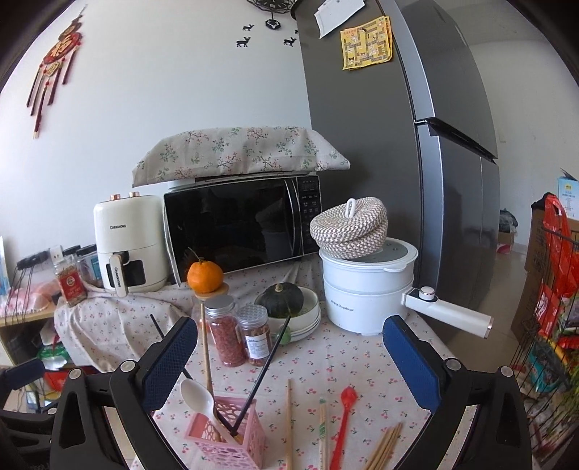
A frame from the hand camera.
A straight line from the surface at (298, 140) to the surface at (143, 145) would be 24.4 in long.
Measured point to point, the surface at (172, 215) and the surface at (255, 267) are 10.8 in apart.
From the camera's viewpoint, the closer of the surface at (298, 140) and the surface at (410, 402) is the surface at (410, 402).
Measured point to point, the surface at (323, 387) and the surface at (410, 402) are 6.3 in apart.
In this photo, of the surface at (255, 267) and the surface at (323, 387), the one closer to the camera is the surface at (323, 387).
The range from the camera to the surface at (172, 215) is 19.5 in.
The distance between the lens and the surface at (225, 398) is 9.3 in.
